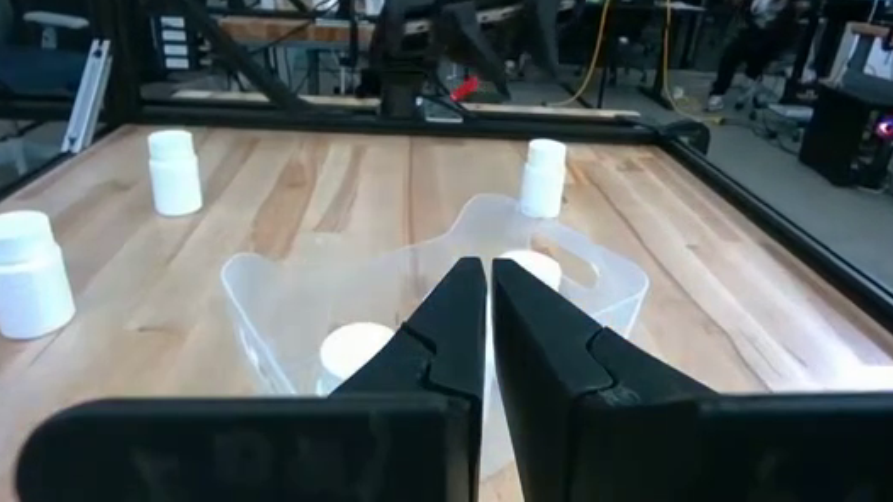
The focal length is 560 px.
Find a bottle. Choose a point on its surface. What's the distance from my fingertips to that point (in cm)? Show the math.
Where the fingertips would meet: at (501, 290), depth ≈ 10.9 cm
Bottle: at (172, 160), depth ≈ 48.4 cm
Ahead = object depth - fingertip depth = 48.4 - 10.9 = 37.5 cm
Right of the fingertips ≈ -25.1 cm
Down from the fingertips ≈ -4.9 cm
Straight-line distance = √(ahead² + right² + down²) = √(37.5² + (-25.1)² + (-4.9)²) = 45.4 cm
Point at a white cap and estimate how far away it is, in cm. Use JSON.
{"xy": [14, 236], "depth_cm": 31.9}
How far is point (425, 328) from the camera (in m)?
0.075
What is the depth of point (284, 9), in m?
1.830
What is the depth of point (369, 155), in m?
0.679
